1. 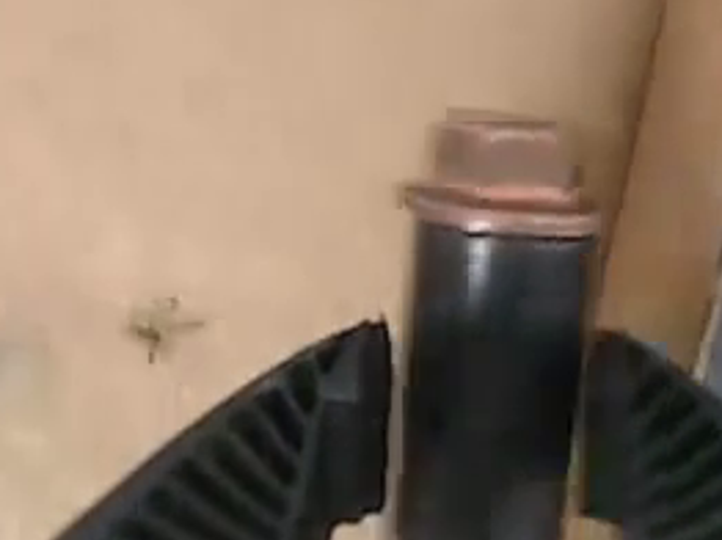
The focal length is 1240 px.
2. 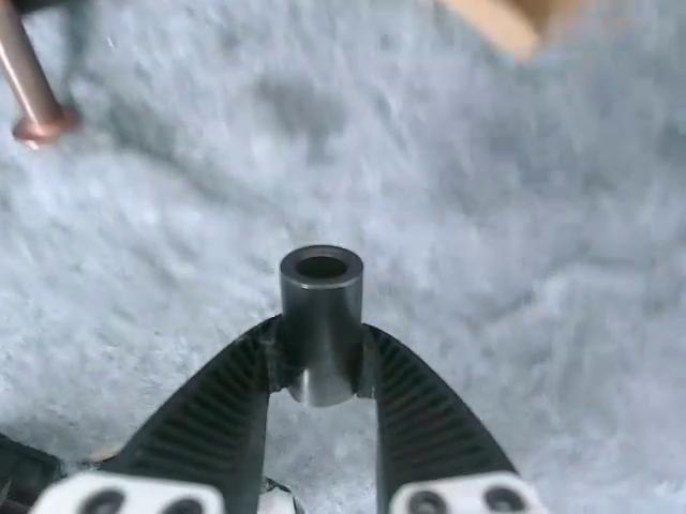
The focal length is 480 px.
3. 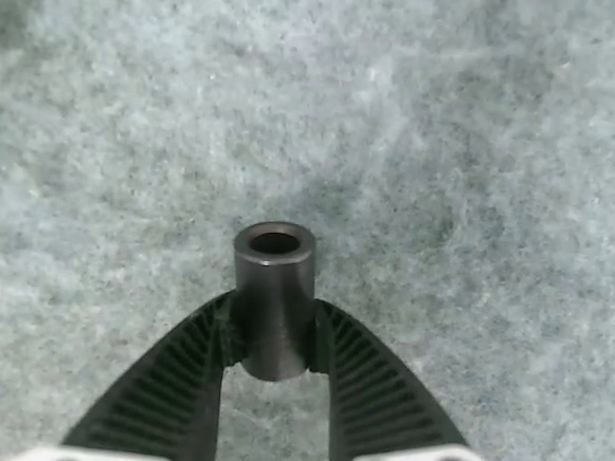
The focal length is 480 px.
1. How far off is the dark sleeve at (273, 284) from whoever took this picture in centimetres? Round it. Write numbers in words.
Eleven centimetres
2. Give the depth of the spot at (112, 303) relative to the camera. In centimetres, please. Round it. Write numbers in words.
Thirteen centimetres
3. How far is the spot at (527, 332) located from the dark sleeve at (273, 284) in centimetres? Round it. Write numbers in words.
Nine centimetres
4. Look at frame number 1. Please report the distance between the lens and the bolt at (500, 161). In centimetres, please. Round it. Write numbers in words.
Twelve centimetres
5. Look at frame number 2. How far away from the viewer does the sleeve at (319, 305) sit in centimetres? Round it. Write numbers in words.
Ten centimetres
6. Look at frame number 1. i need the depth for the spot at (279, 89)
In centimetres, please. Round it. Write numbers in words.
Seventeen centimetres
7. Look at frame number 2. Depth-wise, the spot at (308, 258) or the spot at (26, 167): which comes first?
The spot at (308, 258)
